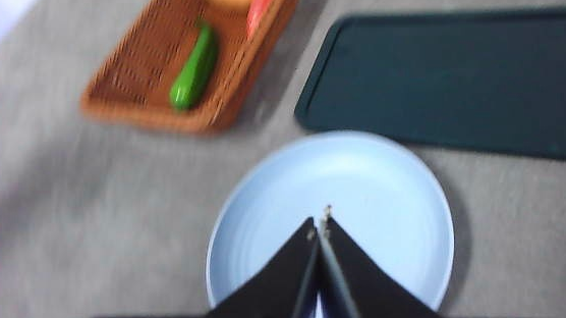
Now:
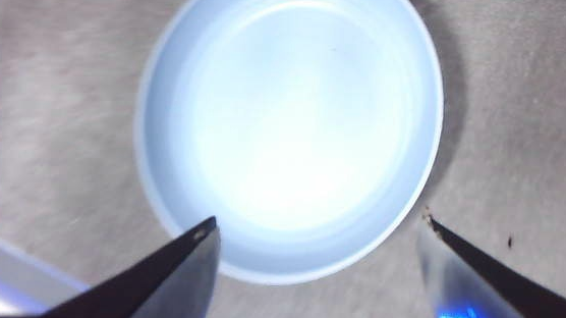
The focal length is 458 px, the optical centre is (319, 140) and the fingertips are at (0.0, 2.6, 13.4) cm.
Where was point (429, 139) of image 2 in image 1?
[445, 255]
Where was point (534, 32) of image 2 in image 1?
[515, 186]
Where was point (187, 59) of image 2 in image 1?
[251, 208]
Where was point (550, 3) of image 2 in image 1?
[523, 167]
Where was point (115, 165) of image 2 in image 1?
[175, 294]
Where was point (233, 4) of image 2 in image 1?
[291, 168]
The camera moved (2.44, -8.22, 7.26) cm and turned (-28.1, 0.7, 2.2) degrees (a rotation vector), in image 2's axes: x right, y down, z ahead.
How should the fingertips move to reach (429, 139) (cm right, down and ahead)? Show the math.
Same point in image 1: (445, 255)
Lens distortion: small
Without the rotation = (445, 255) rotated by (28.1, -0.7, -2.2) degrees = (439, 21)
Disparity in y = 21 - 139 = -118 px
Pixels from centre = 21 - 140 = -119 px
Depth = (focal length × move down - pixels from centre × move ahead) / disparity = (458 × (-8.22) - (-119) × 7.26) / (-118) = (-3764.76 - (-863.94)) / (-118) = -2900.82 / (-118) = 24.6 cm
Right of the camera = (x - centre x) × depth / focal length = (429 - 319) × 24.6 / 458 = 5.9 cm
Down from the camera = (y - centre y) × depth / focal length = (139 - 140) × 24.6 / 458 = -0.1 cm
Offset = (right, down, depth) - fingertips = (5.9, -0.1, 24.6) - (0.0, 2.6, 13.4) = (5.9, -2.7, 11.2) cm
If I closed now, would that point be between the fingertips? no
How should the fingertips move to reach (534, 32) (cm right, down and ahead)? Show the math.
Same point in image 1: (515, 186)
Lens distortion: small
Without the rotation = (515, 186) rotated by (28.1, -0.7, -2.2) degrees = (521, -56)
Disparity in y = -56 - 32 = -88 px
Pixels from centre = -56 - 140 = -196 px
Depth = (focal length × move down - pixels from centre × move ahead) / disparity = (458 × (-8.22) - (-196) × 7.26) / (-88) = (-3764.76 - (-1422.96)) / (-88) = -2341.8 / (-88) = 26.6 cm
Right of the camera = (x - centre x) × depth / focal length = (534 - 319) × 26.6 / 458 = 12.5 cm
Down from the camera = (y - centre y) × depth / focal length = (32 - 140) × 26.6 / 458 = -6.3 cm
Offset = (right, down, depth) - fingertips = (12.5, -6.3, 26.6) - (0.0, 2.6, 13.4) = (12.5, -8.9, 13.2) cm
If I closed now, would that point be between the fingertips? no
